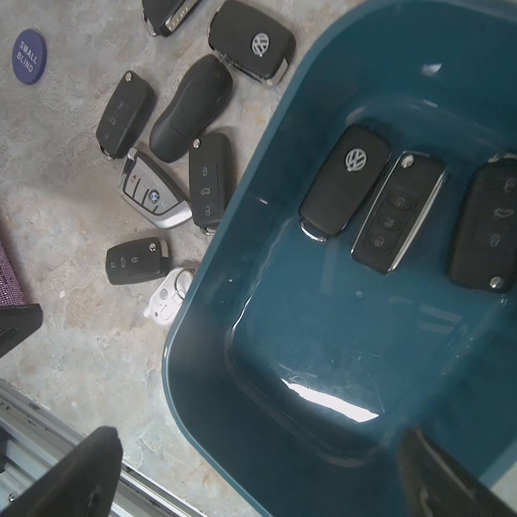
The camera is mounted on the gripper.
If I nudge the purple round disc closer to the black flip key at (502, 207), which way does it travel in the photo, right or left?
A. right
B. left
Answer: A.
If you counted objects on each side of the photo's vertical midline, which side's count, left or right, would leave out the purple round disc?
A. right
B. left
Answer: A.
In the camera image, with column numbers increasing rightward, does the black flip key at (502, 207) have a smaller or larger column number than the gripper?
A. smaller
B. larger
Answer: B.
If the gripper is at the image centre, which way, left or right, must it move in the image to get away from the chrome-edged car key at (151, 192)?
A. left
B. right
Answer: B.
